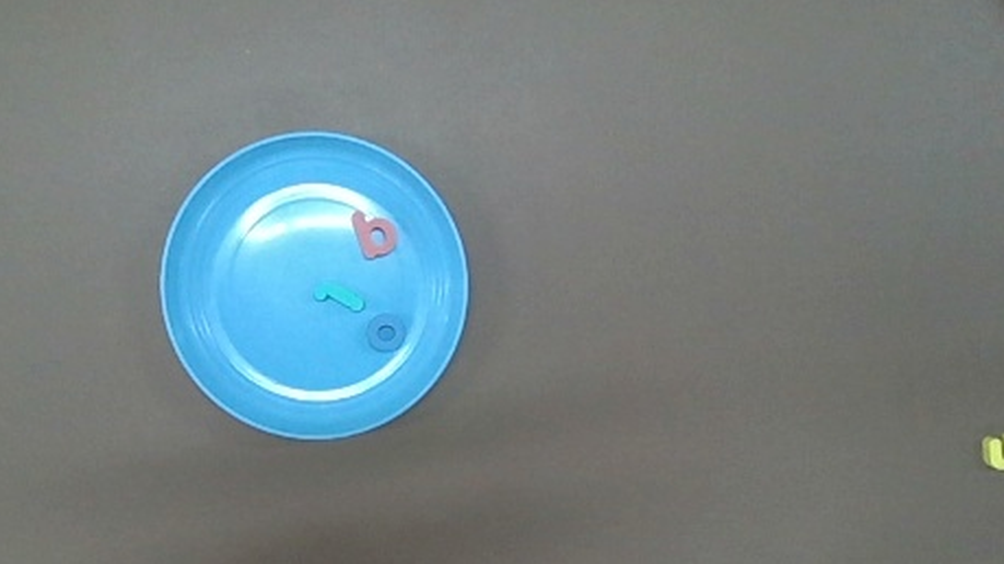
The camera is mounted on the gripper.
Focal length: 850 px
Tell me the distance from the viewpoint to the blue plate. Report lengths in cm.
56.3cm

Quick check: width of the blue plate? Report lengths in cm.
19.7cm

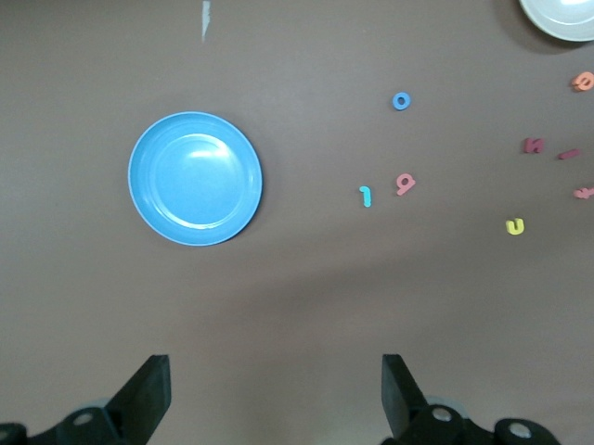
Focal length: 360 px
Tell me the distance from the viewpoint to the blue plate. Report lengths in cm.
54.5cm

